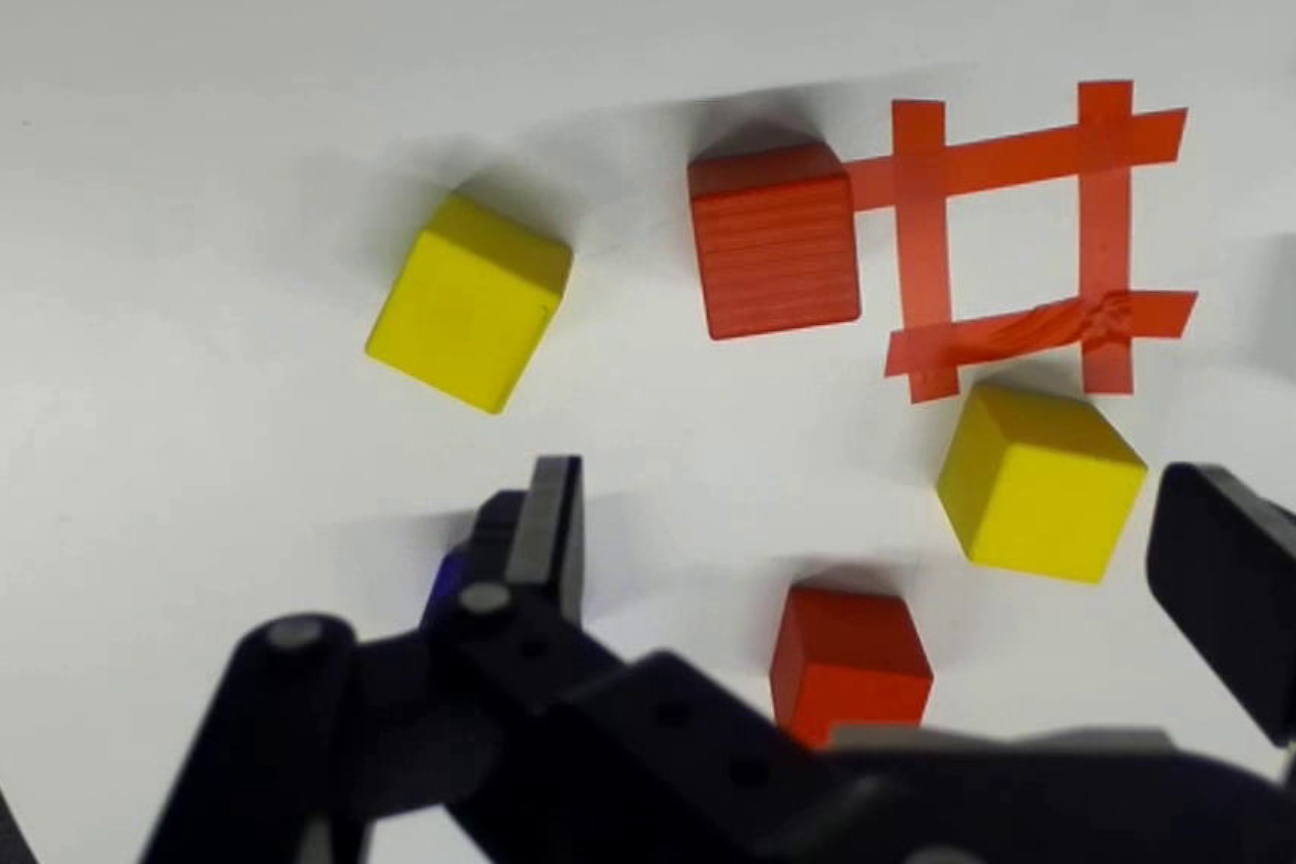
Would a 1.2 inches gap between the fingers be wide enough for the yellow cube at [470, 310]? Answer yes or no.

no

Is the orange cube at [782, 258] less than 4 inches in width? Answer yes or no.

yes

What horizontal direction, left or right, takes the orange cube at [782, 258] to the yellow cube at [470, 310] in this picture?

left

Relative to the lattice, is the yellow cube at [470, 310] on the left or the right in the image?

left

